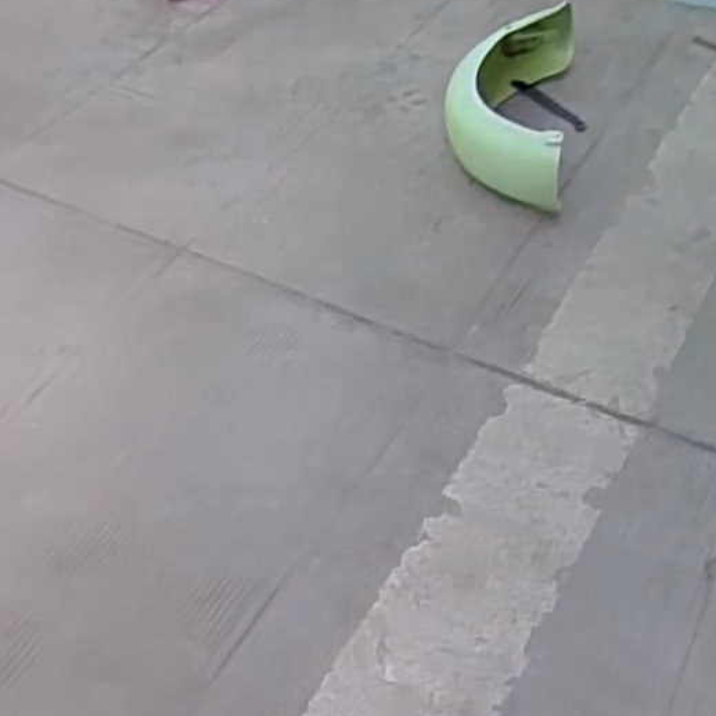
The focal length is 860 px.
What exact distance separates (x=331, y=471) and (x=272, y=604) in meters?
0.16

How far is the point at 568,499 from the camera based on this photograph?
86.3cm

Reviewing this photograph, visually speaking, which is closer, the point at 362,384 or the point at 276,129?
the point at 362,384

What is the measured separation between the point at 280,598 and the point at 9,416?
38.6 centimetres

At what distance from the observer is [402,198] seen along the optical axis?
1.19 meters

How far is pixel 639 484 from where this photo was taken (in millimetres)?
873

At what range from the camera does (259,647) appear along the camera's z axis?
0.79 m

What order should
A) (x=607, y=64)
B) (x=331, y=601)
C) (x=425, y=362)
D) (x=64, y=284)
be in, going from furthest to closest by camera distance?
1. (x=607, y=64)
2. (x=64, y=284)
3. (x=425, y=362)
4. (x=331, y=601)

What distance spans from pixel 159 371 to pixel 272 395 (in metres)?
0.14

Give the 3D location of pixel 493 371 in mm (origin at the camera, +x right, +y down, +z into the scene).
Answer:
(155, 16, 986)

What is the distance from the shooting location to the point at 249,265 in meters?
1.13

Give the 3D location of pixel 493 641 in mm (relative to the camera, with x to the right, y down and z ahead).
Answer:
(122, 255, 771)

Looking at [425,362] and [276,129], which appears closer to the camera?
[425,362]

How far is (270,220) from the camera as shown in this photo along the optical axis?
3.862 feet

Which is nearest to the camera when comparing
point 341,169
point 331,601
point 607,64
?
point 331,601

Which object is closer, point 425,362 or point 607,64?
point 425,362

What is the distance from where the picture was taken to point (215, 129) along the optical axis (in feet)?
4.22

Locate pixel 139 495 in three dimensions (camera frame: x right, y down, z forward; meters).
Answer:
(-0.233, 0.146, 0.917)

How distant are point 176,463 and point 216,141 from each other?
1.760 ft

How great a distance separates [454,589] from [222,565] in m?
0.23

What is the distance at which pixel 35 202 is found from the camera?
121.7 centimetres

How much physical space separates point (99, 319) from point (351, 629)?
20.82 inches

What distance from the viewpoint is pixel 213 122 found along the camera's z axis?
1295 mm
